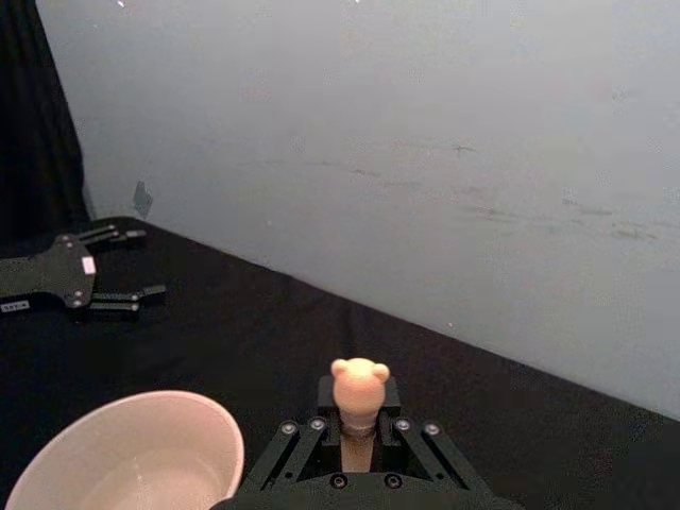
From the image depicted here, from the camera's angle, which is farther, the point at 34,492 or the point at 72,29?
the point at 72,29

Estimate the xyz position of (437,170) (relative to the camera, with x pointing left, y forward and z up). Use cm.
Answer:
(-10.6, 44.5, 9.0)

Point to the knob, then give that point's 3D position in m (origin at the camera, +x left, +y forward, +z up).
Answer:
[360,385], at (-0.008, 0.136, -0.042)

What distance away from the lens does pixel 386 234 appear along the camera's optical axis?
51.0cm

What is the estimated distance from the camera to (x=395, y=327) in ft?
1.672

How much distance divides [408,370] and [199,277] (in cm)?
34.1

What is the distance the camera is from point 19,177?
830 mm

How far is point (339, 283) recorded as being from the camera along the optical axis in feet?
1.905

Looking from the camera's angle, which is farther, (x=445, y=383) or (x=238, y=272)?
(x=238, y=272)

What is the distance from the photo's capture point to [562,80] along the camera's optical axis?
352mm

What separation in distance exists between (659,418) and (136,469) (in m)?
0.457

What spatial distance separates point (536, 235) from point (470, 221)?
66mm

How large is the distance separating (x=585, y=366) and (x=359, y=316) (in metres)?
0.253

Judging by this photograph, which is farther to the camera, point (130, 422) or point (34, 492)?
point (130, 422)

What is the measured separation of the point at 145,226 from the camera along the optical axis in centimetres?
78.7

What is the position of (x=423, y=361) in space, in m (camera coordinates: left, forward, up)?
(-0.093, 0.454, -0.116)

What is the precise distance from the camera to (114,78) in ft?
2.319

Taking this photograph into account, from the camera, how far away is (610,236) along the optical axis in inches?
14.68
